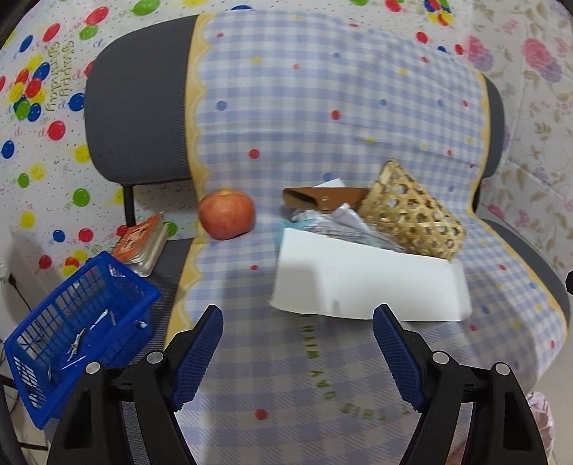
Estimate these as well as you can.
Of the spot at x=492, y=214 and the spot at x=166, y=189, which lies nearer to the camera? Answer: spot at x=166, y=189
Which is nearer to the camera, would you say: the spot at x=422, y=259 or the spot at x=179, y=189? Answer: spot at x=422, y=259
Is the spot at x=297, y=234 nearer the camera than the spot at x=244, y=341 is? Reply YES or NO. Answer: NO
